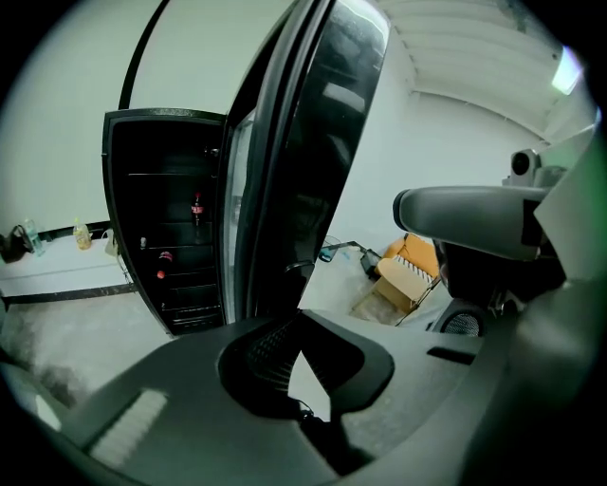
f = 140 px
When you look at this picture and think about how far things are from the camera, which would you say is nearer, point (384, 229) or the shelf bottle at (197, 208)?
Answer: shelf bottle at (197, 208)
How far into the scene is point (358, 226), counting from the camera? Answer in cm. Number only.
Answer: 203.1
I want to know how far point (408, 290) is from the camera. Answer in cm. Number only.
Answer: 90.0
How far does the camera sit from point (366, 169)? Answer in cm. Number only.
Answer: 148.6
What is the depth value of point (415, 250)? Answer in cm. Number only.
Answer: 154.3
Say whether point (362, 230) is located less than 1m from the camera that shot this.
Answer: nope
